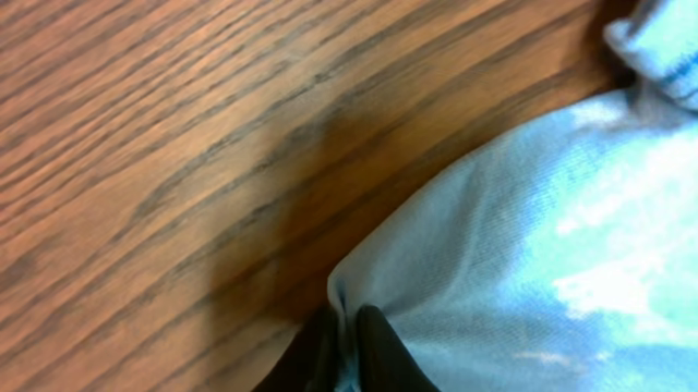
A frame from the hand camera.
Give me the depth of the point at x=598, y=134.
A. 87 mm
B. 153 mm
A
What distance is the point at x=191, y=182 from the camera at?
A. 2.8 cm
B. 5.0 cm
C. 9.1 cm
C
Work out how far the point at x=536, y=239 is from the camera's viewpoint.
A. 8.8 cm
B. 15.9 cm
A
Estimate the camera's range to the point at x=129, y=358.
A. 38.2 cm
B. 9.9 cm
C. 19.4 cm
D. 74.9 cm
B
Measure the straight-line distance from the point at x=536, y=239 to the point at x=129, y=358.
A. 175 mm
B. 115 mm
B
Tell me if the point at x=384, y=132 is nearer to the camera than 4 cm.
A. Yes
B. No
B
